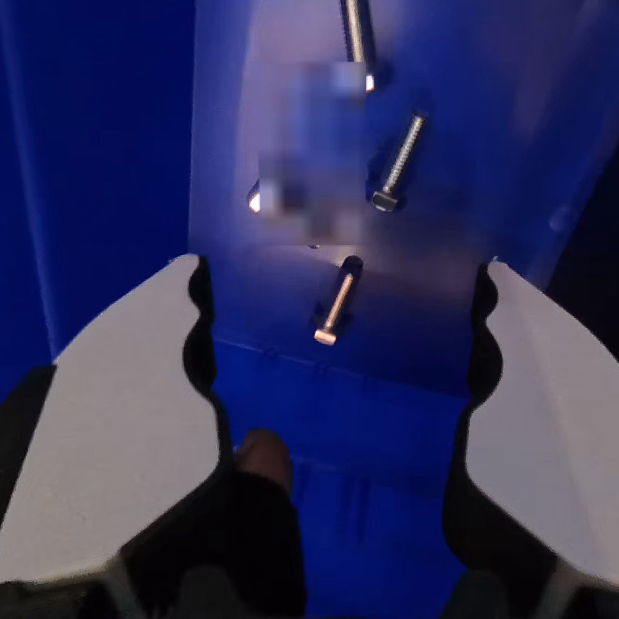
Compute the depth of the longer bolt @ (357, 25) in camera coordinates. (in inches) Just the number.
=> 5.7
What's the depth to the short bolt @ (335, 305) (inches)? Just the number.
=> 7.9
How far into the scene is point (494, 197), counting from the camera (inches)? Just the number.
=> 6.8
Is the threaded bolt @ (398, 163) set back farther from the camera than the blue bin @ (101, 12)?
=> yes
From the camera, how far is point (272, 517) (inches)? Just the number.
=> 3.2
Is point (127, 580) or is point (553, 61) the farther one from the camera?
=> point (553, 61)
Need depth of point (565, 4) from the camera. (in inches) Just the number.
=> 5.5
